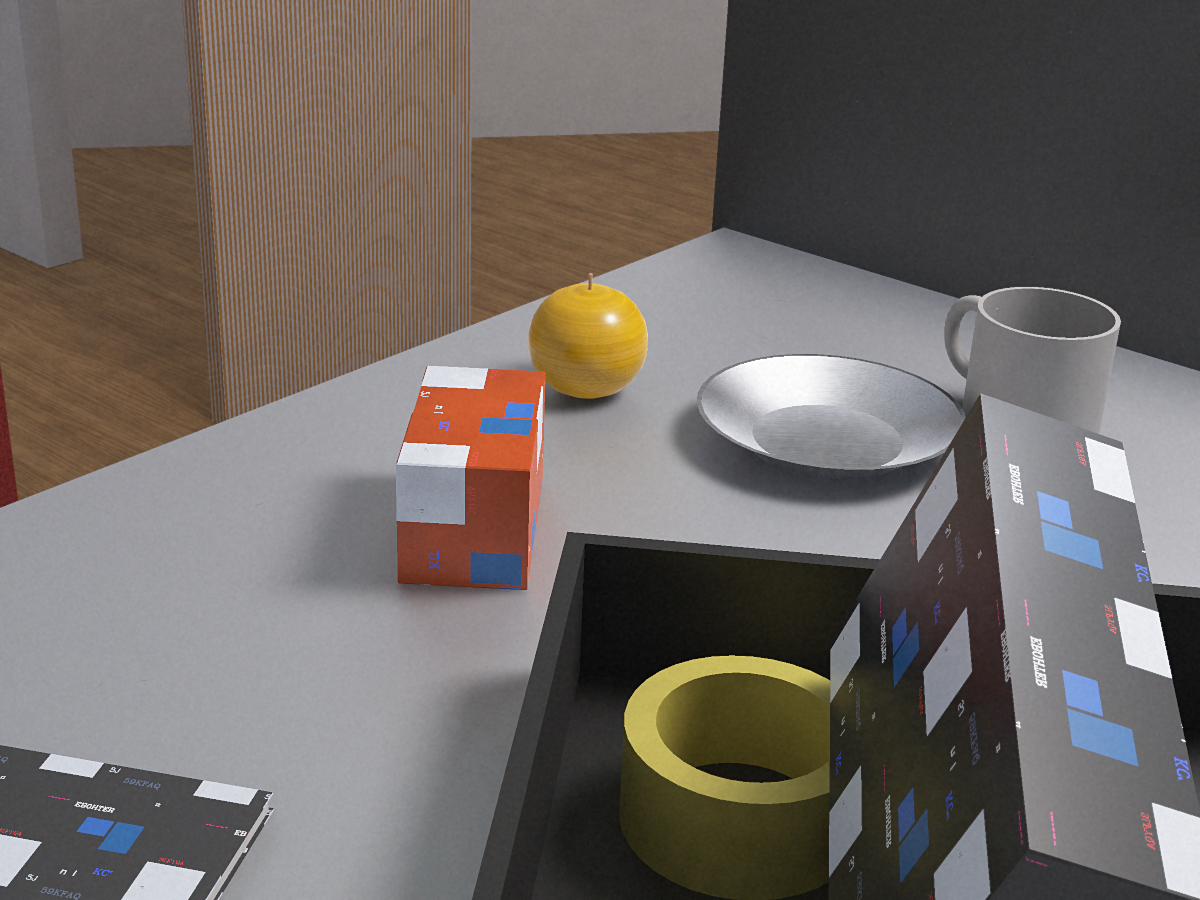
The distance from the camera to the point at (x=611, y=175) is 3.988 m.
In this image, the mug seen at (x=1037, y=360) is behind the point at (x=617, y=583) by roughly 0.226 m.
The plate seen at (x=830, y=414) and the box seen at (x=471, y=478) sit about 0.311 m from each other.
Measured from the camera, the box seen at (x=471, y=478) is 0.854 m away.
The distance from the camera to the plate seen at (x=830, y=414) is 1.079 m.
